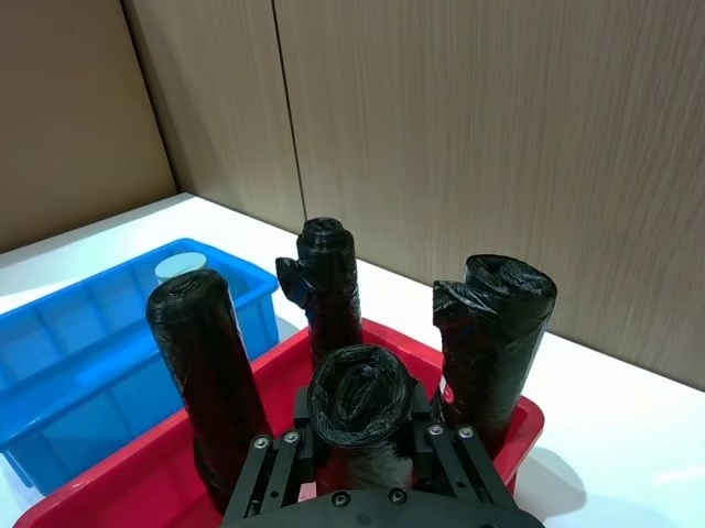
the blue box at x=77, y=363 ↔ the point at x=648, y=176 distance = 52.0cm
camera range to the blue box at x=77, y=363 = 42.5cm
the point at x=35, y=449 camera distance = 28.2cm
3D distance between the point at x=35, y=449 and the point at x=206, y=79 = 54.6cm
